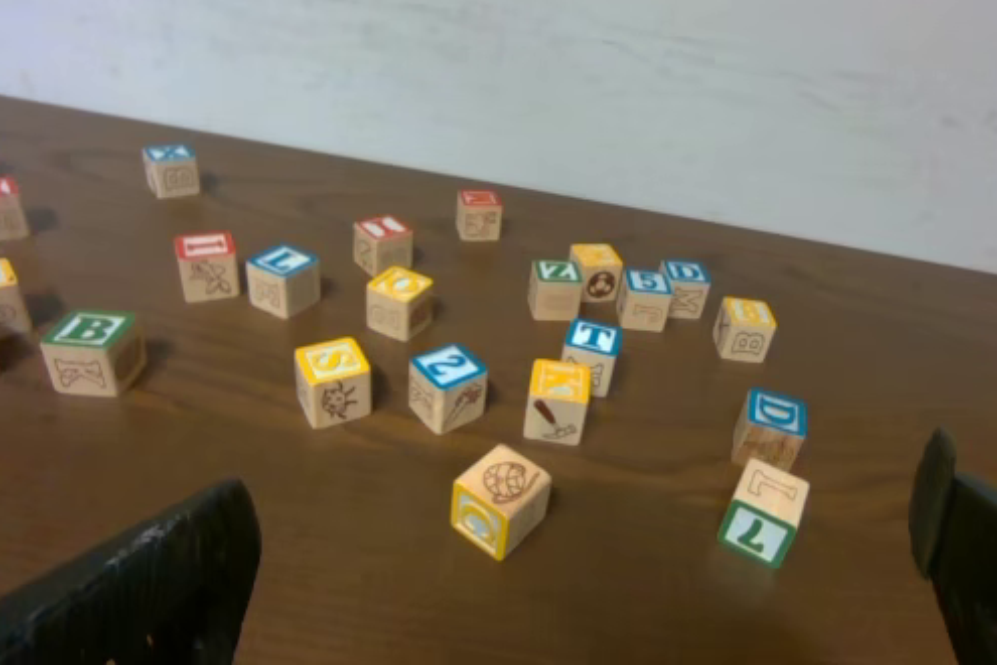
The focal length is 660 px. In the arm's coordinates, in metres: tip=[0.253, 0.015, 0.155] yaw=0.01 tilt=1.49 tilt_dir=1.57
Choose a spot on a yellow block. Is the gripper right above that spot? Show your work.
Yellow block: pixel (333, 361)
Spot straight below the gripper: below the image
Gap right in the image ≈ -0.108 m
Gap up in the image ≈ 0.198 m
Image right, in the arm's axes = (cos(yaw), sin(yaw)) = (cos(0.01), sin(0.01)) = (1.000, 0.010)
Image up, in the arm's axes = (-sin(yaw), cos(yaw)) = (-0.010, 1.000)
Move = gap right × image right + gap up × image up = -0.108 × (1.000, 0.010) + 0.198 × (-0.010, 1.000) = (-0.110, 0.197) m
Target = tip + move = (0.253, 0.015) + (-0.110, 0.197) = (0.143, 0.212) m
Length of the move = √((-0.110)² + 0.197²) = 0.226 m
Lined up (within 0.02 m)? 0.226 ≥ 0.02, so no
